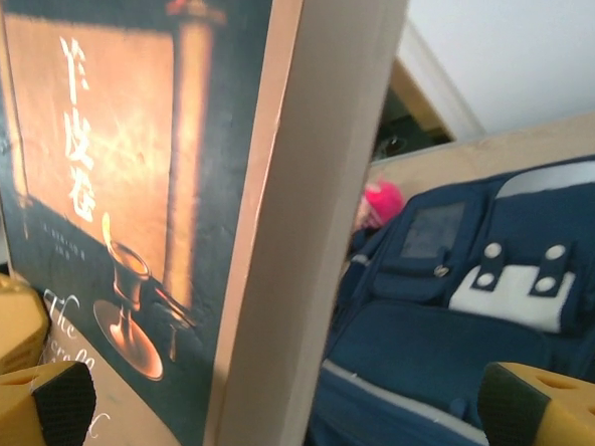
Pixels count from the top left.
Give the horizontal offset in the image from the fingertips to the coarse navy backpack at (x=486, y=272).
Options: 8.2 inches left | 8.2 inches right
8.2 inches right
How far do the fingertips need to slide left or right to match up with the book at (x=180, y=142)?
Options: 0.9 inches right | 0.9 inches left
0.9 inches left
How far does the book at (x=180, y=142) lie from the point of view of this shot?
Options: 16.5 inches | 3.3 inches | 9.7 inches | 5.7 inches
3.3 inches
